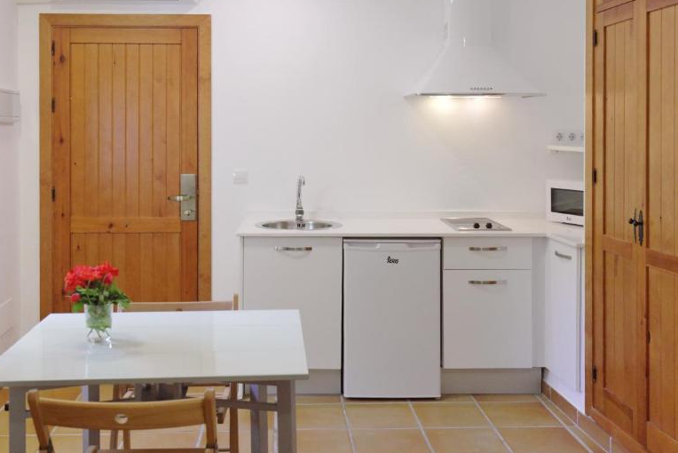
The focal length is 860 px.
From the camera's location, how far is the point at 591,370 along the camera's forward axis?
12.6ft

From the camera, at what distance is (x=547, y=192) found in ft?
16.8

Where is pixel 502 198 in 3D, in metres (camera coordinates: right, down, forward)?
(1.00, -0.17, 5.27)

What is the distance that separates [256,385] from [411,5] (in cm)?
306

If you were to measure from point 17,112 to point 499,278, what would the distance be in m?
2.89

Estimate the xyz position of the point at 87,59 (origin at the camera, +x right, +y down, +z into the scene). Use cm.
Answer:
(-151, -100, 506)

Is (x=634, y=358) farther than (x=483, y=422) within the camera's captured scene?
No

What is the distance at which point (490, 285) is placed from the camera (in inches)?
184

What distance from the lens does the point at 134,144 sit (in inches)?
202

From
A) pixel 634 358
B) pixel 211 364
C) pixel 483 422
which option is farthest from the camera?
pixel 483 422

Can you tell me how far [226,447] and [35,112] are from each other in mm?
2501

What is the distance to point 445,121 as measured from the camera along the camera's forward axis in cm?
523

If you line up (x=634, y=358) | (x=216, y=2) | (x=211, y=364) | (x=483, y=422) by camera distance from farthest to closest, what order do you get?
(x=216, y=2) > (x=483, y=422) > (x=634, y=358) > (x=211, y=364)

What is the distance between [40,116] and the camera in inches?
199

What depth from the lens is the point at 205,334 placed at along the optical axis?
2.85 meters

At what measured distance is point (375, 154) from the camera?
17.1 ft

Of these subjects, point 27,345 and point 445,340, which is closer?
point 27,345

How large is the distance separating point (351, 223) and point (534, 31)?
5.22ft

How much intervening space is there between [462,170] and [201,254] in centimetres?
168

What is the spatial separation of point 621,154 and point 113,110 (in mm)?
2996

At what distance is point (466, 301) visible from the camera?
468cm

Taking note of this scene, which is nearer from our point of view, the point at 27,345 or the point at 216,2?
the point at 27,345

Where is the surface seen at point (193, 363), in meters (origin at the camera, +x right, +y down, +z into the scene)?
(-0.42, 0.39, 2.45)
